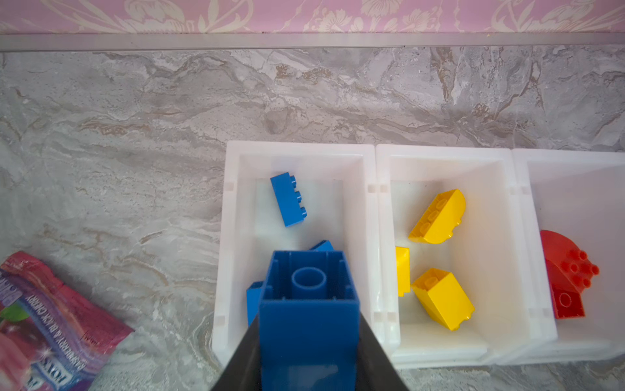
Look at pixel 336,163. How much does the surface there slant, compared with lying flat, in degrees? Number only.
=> 89
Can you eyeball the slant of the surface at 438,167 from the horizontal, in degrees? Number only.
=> 90
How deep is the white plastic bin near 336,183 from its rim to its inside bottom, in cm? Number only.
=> 8
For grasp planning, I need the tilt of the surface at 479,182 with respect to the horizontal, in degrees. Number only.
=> 89
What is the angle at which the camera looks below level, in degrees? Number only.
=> 79
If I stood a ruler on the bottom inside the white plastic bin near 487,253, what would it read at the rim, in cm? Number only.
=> 8
